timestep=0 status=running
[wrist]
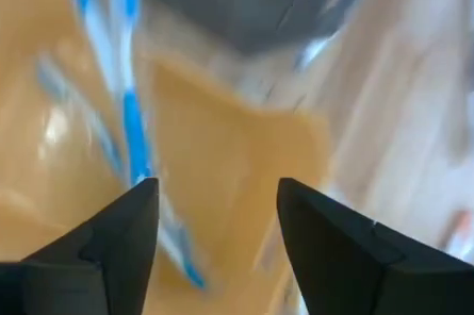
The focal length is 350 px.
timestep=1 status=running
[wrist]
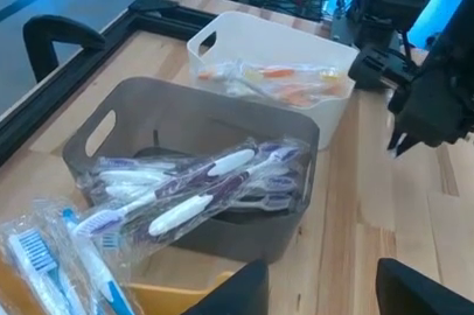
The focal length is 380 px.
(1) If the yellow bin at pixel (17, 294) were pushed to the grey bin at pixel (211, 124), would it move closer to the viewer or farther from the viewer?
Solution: farther
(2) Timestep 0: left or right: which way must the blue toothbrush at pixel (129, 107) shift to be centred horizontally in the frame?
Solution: right
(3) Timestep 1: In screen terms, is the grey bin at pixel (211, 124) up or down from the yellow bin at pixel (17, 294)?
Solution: up
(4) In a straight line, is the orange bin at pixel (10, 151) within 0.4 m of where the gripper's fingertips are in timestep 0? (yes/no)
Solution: yes
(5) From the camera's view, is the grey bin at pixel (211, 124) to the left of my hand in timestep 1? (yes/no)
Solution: yes
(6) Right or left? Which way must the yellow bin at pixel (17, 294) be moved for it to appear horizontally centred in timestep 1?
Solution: right
